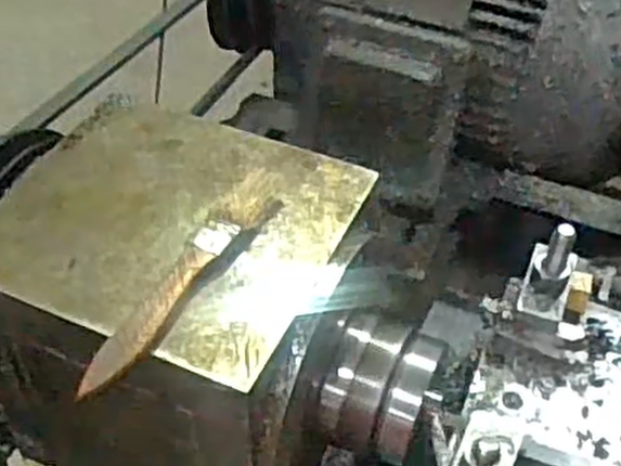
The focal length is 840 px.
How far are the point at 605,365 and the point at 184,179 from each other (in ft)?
0.859

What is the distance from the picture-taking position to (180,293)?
385 mm

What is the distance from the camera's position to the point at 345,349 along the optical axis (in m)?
0.421

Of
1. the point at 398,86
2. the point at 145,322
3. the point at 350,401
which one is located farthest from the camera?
the point at 398,86

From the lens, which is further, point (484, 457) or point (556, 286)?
point (556, 286)

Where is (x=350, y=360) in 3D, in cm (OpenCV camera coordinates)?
(2.0, 6.4, 41.9)

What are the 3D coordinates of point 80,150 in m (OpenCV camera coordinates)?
(-0.129, -0.046, 0.468)

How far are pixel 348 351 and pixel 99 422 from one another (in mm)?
149

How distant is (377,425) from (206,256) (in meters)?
0.120

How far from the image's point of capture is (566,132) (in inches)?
25.14

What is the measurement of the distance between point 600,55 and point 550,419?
0.933 ft

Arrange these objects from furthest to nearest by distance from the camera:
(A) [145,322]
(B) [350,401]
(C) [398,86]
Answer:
(C) [398,86]
(B) [350,401]
(A) [145,322]

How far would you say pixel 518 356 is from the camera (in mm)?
486

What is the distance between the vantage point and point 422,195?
0.652 metres

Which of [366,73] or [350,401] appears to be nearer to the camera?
[350,401]

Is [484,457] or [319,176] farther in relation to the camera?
[319,176]

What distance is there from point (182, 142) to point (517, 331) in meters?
0.220

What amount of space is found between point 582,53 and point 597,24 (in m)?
0.023

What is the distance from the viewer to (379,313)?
63.9 cm

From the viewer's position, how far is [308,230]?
42.2cm

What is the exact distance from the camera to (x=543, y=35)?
0.618 metres

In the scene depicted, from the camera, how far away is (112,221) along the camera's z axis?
0.428 meters

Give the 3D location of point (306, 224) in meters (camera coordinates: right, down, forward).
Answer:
(-0.002, -0.004, 0.424)
